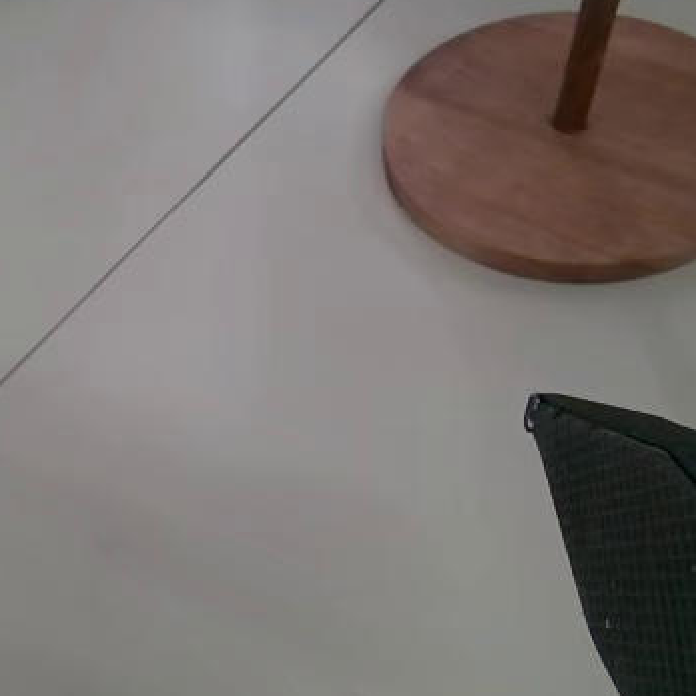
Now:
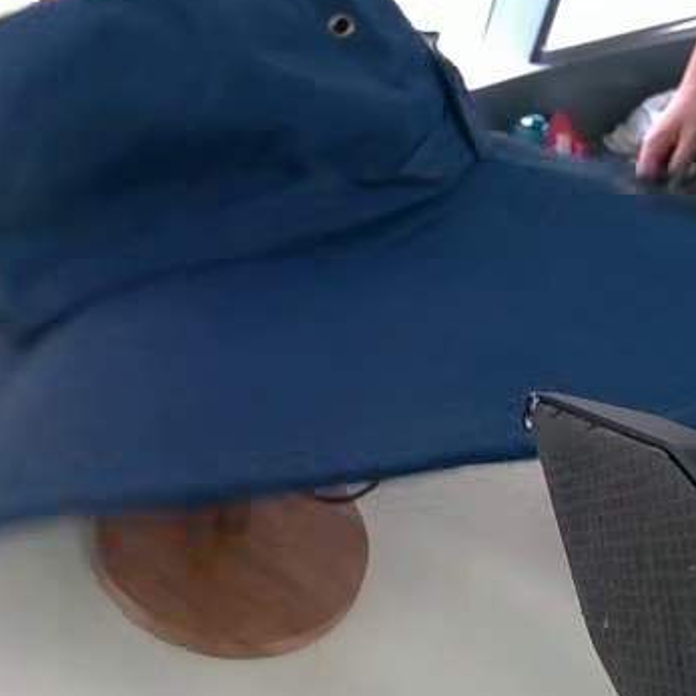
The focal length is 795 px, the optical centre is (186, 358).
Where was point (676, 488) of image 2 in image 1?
on the gripper
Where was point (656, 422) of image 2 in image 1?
on the gripper
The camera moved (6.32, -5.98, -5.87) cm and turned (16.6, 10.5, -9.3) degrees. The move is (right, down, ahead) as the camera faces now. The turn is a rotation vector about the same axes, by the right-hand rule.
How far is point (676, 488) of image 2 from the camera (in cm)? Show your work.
In image 1: it moves with the camera, so can't triangulate
Depth by eye ≈ 7.5 cm
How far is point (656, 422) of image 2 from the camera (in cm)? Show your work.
In image 1: it moves with the camera, so can't triangulate
Depth by eye ≈ 8.6 cm
